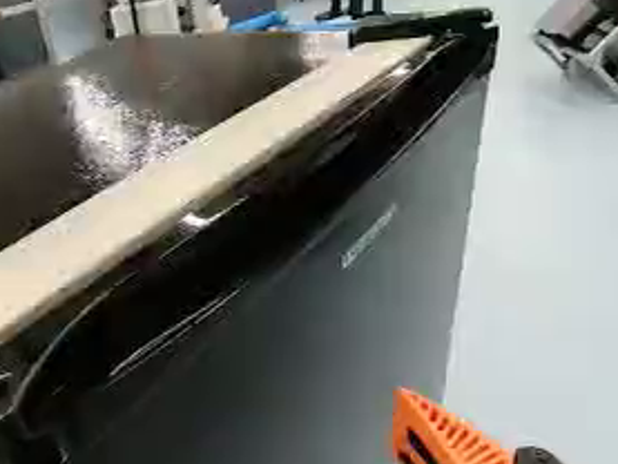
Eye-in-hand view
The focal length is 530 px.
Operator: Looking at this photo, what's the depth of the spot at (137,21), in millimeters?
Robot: That's 2549 mm.
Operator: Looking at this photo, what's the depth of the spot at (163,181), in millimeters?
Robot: That's 258 mm.
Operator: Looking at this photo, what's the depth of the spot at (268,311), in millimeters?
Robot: That's 246 mm.
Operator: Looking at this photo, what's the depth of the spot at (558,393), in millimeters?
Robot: That's 1155 mm.
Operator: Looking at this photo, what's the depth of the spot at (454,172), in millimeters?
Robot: That's 454 mm.
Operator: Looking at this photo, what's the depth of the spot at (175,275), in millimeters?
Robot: That's 199 mm.
